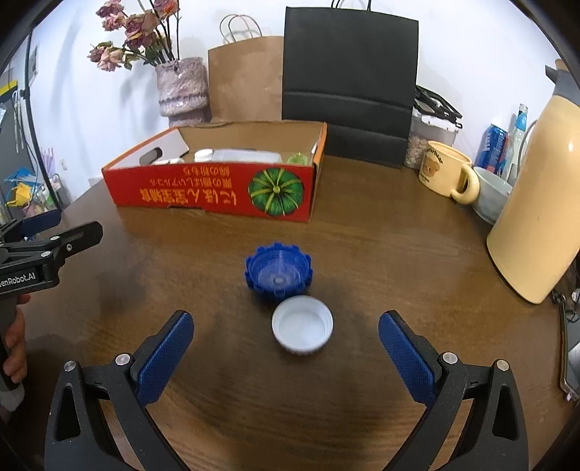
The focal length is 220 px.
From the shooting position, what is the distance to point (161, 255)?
0.21 meters

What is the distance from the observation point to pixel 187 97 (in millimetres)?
400

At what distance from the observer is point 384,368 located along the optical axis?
0.421ft

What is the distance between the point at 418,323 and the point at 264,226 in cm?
18.2

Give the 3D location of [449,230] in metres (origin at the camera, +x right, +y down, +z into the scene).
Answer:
(0.222, -0.021, 0.244)

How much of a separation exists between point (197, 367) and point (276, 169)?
0.600 ft

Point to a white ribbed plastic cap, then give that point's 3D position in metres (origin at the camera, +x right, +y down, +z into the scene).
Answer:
(302, 329), at (0.010, 0.054, 0.138)

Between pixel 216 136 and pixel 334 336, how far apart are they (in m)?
0.43

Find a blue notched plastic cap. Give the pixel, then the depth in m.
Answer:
(278, 276), 0.186 m

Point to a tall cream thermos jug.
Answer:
(537,203)

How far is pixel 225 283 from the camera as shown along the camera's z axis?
0.18 m

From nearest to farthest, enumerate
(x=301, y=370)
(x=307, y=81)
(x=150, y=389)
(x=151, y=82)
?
1. (x=150, y=389)
2. (x=301, y=370)
3. (x=307, y=81)
4. (x=151, y=82)

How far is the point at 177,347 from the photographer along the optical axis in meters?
0.09

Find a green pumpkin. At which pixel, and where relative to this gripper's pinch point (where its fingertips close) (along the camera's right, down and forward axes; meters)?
(276, 192), offset (-0.012, -0.091, 0.095)

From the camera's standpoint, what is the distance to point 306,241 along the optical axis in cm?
22.6

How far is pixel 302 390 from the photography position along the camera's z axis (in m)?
0.12

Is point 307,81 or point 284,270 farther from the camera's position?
point 307,81

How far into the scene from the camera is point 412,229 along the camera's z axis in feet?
0.80

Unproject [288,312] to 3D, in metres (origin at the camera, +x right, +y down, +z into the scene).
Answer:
(0.001, 0.045, 0.147)

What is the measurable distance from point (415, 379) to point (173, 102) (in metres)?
0.60

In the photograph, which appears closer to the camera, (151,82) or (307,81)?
(307,81)
